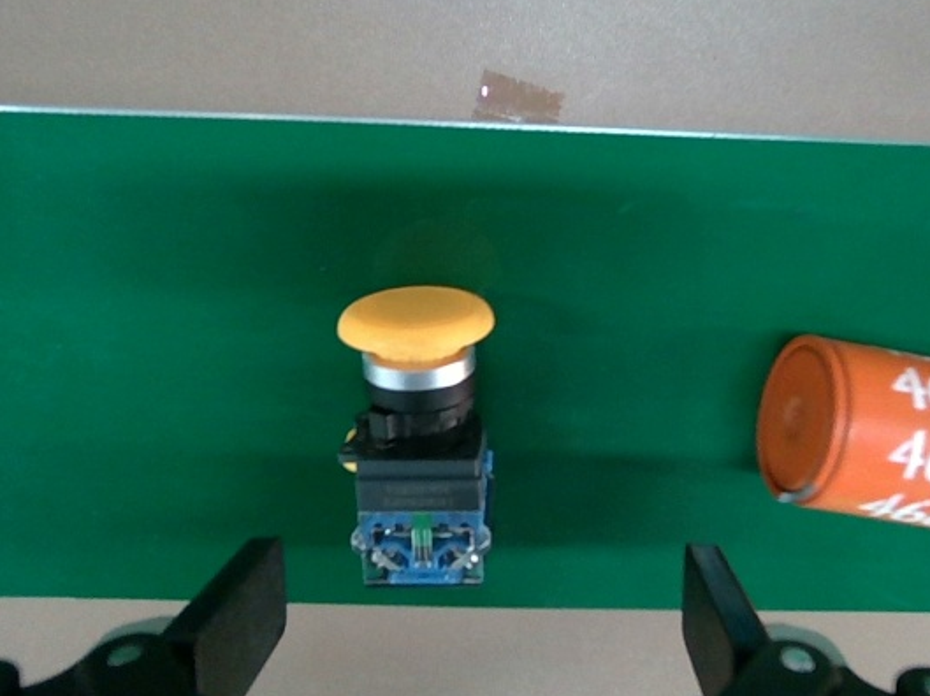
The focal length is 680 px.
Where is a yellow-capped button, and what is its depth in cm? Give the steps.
Position in the image: (412, 326)
Endpoints: (338, 327), (493, 327)
Size in the image = 493 - 338 = 155 px
Actual size ~ 3.9 cm
Depth = focal length * actual size / size in the image = 680 * 3.9 / 155 = 17.1 cm
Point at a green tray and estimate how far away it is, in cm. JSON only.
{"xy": [166, 266], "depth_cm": 18.2}
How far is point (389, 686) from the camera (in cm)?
31.0
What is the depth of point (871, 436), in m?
0.163
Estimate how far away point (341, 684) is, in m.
0.309
